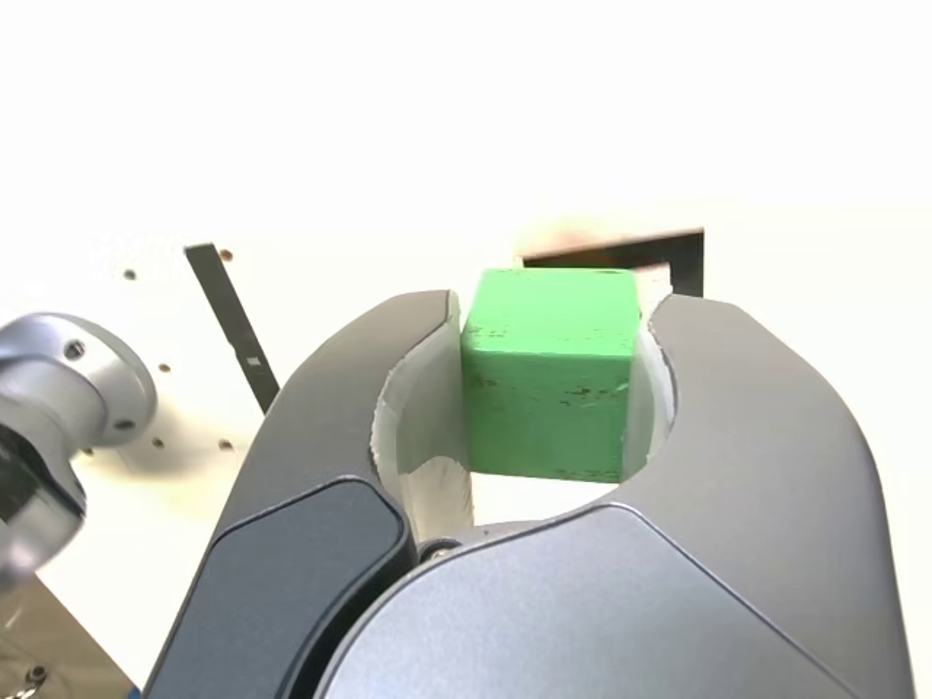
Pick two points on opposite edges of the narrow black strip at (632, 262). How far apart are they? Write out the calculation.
Actual size ≈ 9.7 cm
Opposite edges: (524, 259), (702, 264)
Apparent size = √((702 - 524)² + (264 - 259)²) = 178 px
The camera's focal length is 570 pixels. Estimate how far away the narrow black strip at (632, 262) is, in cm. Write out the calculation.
Depth = focal length · actual size / apparent size = 570 · 9.7 / 178 = 31.1 cm
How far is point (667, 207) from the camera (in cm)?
29.7
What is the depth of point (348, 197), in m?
0.30
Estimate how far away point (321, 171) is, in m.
0.30
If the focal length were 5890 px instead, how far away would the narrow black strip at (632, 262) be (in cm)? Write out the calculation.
Depth = focal length · actual size / apparent size = 5890 · 9.7 / 178 = 321.0 cm
